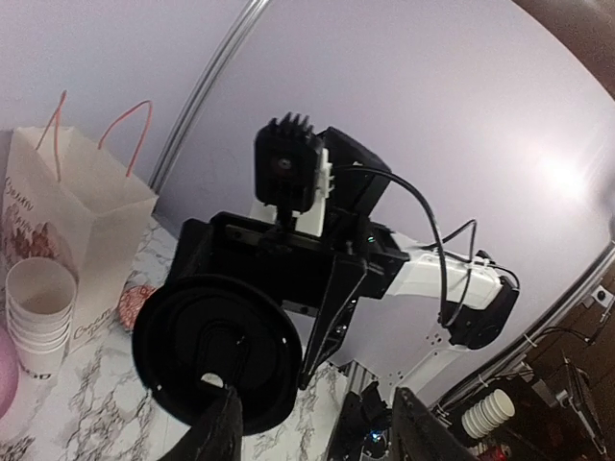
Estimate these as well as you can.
[INFO] lens-to-surface at 359,327 distance: 81 centimetres
[INFO] true distance the surface at 262,46 to the surface at 359,327: 74 centimetres
[INFO] camera range gap the surface at 161,174 over the surface at 262,46: 14 centimetres
[INFO] the surface at 209,85 distance from viewpoint: 72 centimetres
[INFO] farther of the surface at 347,183 and the surface at 194,149: the surface at 194,149
[INFO] Distance (the surface at 347,183, the surface at 161,174): 73 centimetres
[INFO] distance from camera to the surface at 148,302: 14 centimetres
[INFO] straight-line distance the surface at 148,302 to the surface at 194,149: 76 centimetres
